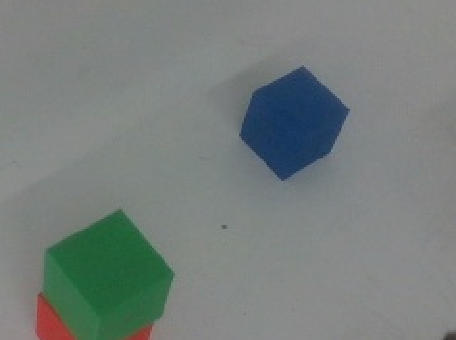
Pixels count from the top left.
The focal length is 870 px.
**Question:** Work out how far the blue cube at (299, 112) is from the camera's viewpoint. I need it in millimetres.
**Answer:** Roughly 624 mm

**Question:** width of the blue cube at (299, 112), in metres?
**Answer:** Roughly 0.071 m

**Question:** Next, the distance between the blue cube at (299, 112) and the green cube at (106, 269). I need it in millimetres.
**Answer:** Roughly 236 mm

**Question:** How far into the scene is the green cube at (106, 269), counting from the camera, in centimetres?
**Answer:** Roughly 45.2 cm

